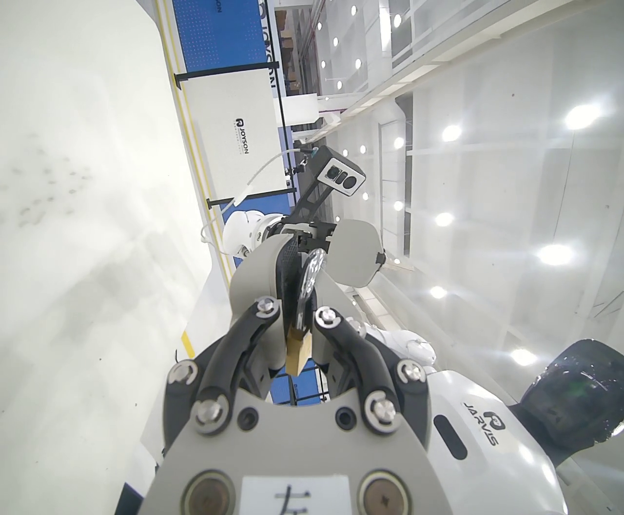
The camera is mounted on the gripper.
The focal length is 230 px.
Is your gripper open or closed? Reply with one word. Closed
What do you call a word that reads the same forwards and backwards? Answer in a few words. A palindrome
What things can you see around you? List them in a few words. Gripper, white robot body, ceiling lights, barrier panels, white surface
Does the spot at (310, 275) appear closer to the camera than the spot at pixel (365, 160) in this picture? Yes.
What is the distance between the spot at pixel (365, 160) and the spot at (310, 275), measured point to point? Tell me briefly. About 657.6 centimetres apart.
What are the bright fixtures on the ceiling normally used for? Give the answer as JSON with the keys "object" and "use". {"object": "ceiling lights", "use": "lighting up the room"}
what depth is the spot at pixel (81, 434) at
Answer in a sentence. That's 18.8 centimetres.
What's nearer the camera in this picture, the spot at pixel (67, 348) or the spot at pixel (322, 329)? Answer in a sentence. The spot at pixel (322, 329) sits closer.
